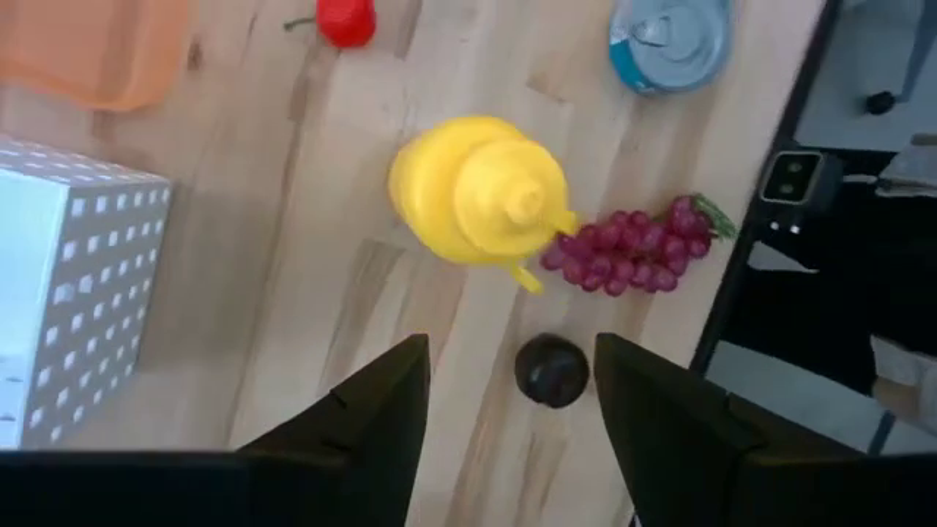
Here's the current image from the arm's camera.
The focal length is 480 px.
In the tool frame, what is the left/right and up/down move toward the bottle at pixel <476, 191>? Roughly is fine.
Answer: 1 centimeter left, 2 centimeters up
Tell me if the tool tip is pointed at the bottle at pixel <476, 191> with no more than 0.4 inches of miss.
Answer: No
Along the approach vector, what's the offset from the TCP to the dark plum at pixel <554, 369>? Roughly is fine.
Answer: 21 centimeters
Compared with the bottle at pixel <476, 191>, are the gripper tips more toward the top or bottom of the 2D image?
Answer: Bottom
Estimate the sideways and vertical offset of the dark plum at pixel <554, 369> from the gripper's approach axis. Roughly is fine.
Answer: 5 centimeters right, 14 centimeters down
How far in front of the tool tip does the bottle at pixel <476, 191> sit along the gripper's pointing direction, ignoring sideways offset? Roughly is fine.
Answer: 8 centimeters
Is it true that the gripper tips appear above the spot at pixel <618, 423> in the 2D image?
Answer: Yes
